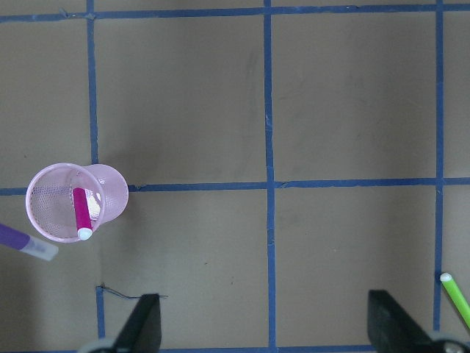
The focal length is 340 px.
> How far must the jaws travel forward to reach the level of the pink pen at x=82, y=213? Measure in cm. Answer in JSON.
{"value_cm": 24.0}
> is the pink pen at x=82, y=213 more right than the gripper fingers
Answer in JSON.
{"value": false}
